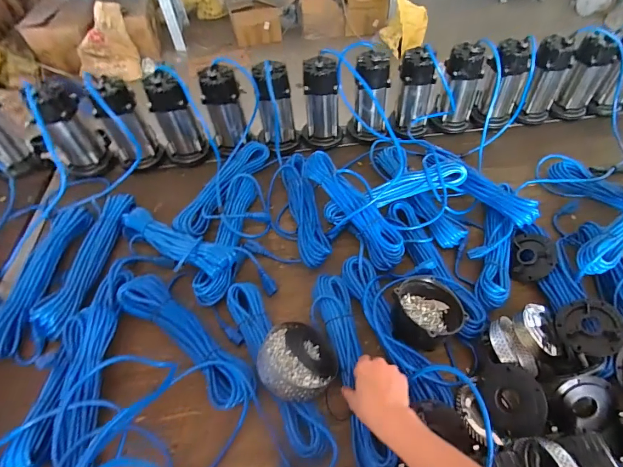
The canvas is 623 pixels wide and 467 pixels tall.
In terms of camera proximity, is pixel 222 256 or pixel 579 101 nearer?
pixel 222 256

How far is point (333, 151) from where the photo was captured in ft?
3.712

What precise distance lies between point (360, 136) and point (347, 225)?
1.181 feet

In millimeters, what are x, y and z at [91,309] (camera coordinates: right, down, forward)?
(-402, 141, 716)

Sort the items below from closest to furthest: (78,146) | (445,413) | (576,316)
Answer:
(445,413)
(576,316)
(78,146)

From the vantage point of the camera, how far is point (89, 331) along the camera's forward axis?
27.46 inches

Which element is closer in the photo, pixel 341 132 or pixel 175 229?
pixel 175 229

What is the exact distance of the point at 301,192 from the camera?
3.010ft

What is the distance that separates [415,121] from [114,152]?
2.901 ft

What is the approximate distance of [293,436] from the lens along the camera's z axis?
0.576m

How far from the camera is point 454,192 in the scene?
91.1 cm

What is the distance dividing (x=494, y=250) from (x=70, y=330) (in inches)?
33.17

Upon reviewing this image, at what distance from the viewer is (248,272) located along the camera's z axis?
0.830 m

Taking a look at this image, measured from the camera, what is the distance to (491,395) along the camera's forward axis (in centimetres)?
58.6

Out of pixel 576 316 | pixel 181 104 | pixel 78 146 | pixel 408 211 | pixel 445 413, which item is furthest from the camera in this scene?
pixel 78 146

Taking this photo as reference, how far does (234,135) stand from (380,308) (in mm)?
650

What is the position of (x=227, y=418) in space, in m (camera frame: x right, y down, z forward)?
(-0.138, 0.312, 0.630)

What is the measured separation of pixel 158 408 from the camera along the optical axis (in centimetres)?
66.7

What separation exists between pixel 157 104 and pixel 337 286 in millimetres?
638

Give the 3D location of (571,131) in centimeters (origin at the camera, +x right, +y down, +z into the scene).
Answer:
(84.4, -33.1, 110.2)

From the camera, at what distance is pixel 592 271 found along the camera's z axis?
0.691 meters

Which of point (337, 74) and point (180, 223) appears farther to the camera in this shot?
point (337, 74)

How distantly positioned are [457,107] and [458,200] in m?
0.283
